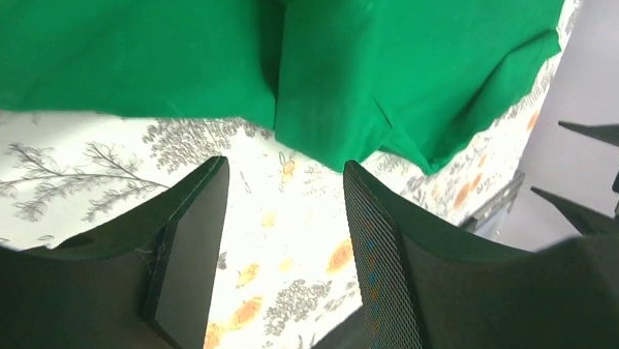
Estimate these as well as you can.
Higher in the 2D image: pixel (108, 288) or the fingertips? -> the fingertips
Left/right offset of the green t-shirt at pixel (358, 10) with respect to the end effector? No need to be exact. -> 3 centimetres to the right
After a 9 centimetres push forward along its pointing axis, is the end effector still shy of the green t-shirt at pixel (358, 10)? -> no
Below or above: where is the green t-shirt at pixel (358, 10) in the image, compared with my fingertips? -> above
